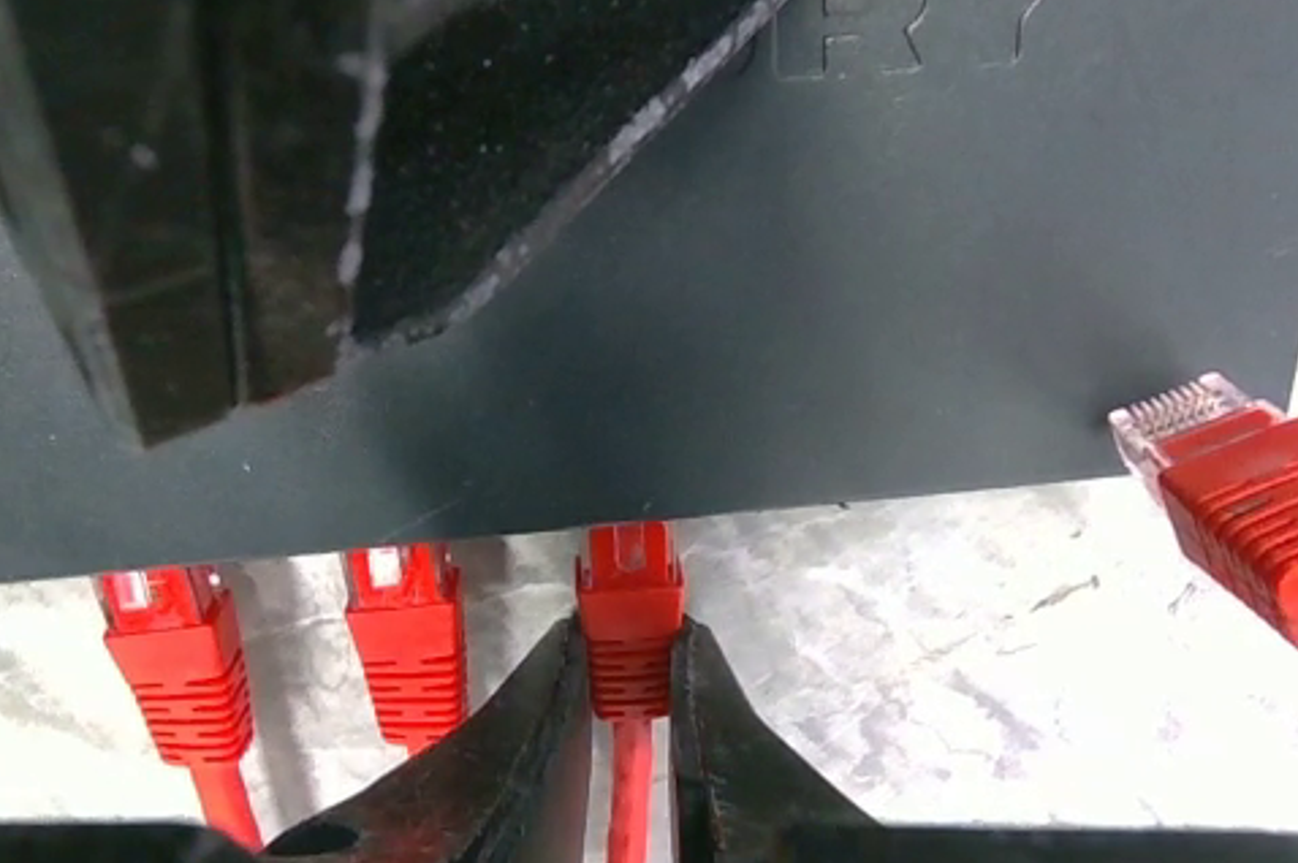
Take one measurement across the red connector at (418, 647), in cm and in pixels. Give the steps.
True size ~ 1.3 cm
Opposite edges: (359, 653), (462, 644)
Apparent size = sqrt((462 - 359)**2 + (653 - 644)**2) = 103 px
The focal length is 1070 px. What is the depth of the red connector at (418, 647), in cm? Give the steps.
Distance = focal length * true size / apparent size = 1070 * 1.3 / 103 = 13.5 cm
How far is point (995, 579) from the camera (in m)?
0.15
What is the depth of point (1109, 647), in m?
0.16
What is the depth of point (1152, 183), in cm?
10.2
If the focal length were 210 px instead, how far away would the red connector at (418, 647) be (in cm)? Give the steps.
Distance = focal length * true size / apparent size = 210 * 1.3 / 103 = 2.7 cm
